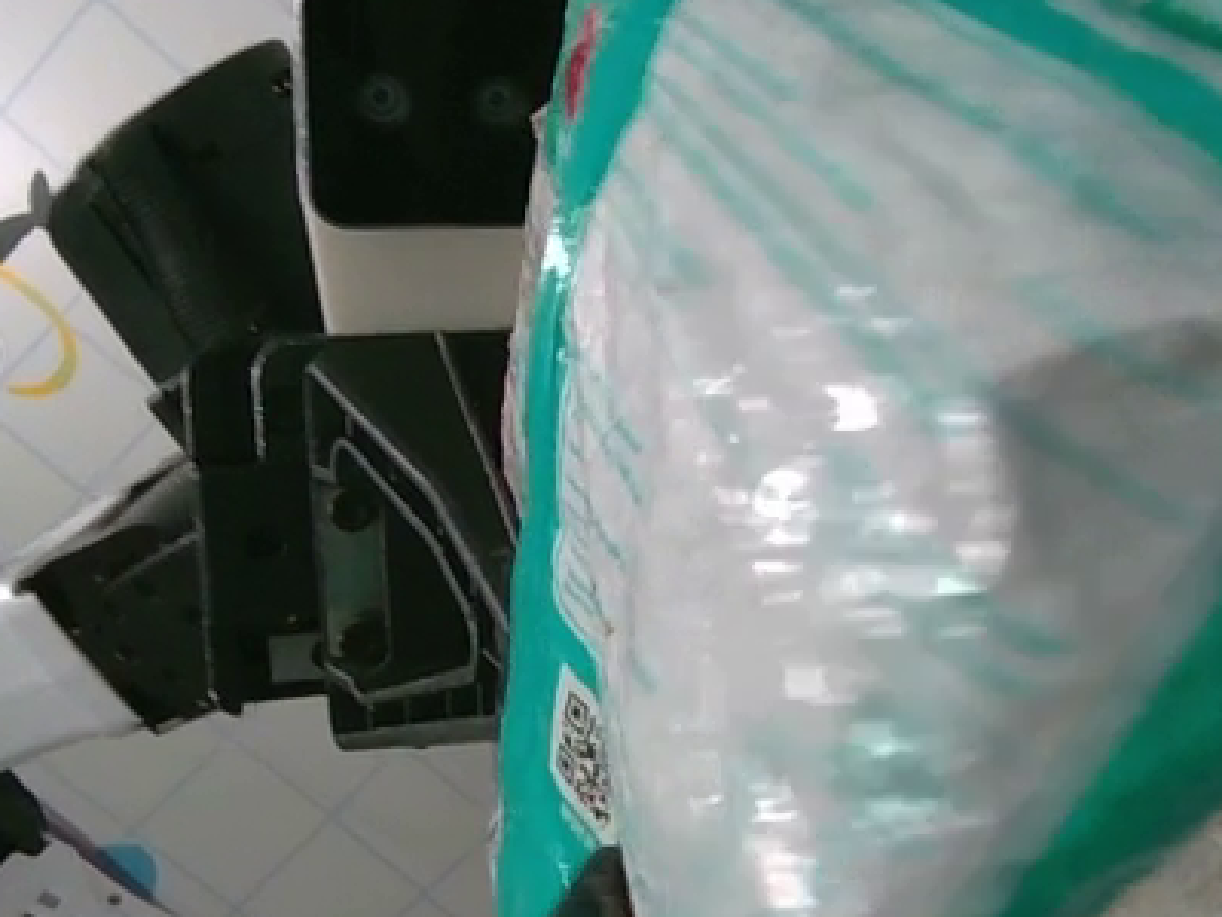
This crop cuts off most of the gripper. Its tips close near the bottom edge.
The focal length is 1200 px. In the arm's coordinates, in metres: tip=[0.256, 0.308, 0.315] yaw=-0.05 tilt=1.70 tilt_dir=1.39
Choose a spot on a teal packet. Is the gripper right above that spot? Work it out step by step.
Teal packet: pixel (884, 328)
Where the gripper would land: below the image
Offset right in the image ≈ 0.041 m
Offset up in the image ≈ -0.019 m (measured in the arm's xy plane; from this camera angle, the point appears above the landing spot)
Image right, in the arm's axes = (cos(yaw), sin(yaw)) = (cos(-0.05), sin(-0.05)) = (0.999, -0.050)
Image up, in the arm's axes = (-sin(yaw), cos(yaw)) = (0.050, 0.999)
Move = offset right × image right + offset up × image up = 0.041 × (0.999, -0.050) + (-0.019) × (0.050, 0.999) = (0.040, -0.021) m
Goal = tip + move = (0.256, 0.308) + (0.040, -0.021) = (0.296, 0.287) m
Length of the move = √(0.040² + (-0.021)²) = 0.045 m
Lined up (within 0.02 m)? 0.045 ≥ 0.02, so no
